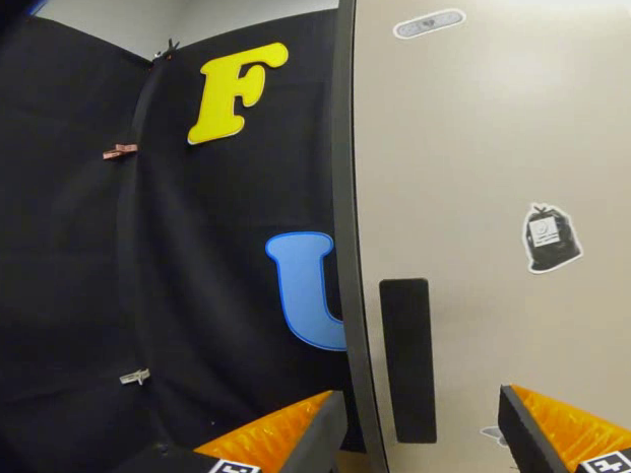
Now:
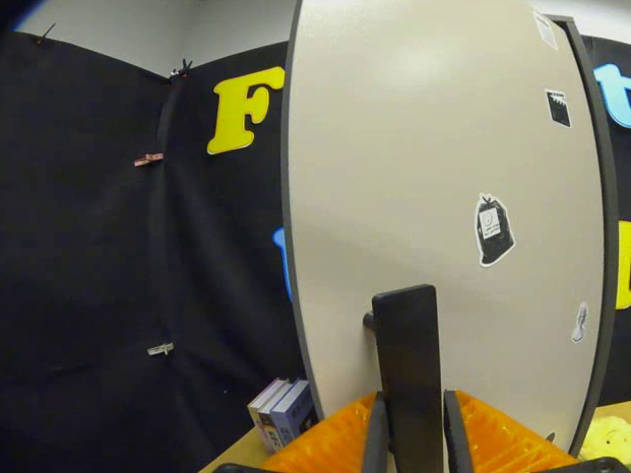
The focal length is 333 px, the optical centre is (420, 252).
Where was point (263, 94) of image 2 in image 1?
[258, 73]
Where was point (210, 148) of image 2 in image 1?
[192, 137]
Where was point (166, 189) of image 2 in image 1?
[138, 186]
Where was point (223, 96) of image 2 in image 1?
[210, 77]
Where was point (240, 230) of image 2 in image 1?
[224, 236]
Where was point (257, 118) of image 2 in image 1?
[250, 100]
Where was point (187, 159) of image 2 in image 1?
[164, 151]
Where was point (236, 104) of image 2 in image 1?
[225, 85]
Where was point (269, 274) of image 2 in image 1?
[259, 288]
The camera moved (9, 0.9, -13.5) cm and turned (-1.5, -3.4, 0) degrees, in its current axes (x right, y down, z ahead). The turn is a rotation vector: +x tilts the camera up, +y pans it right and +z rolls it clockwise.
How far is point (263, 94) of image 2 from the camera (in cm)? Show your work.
Match in image 1: (258, 73)
Lens distortion: too large to triangulate
Depth by eye ≈ 75.4 cm
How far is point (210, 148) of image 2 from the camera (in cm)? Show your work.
Match in image 1: (192, 137)
Lens distortion: too large to triangulate
Depth by eye ≈ 78.0 cm
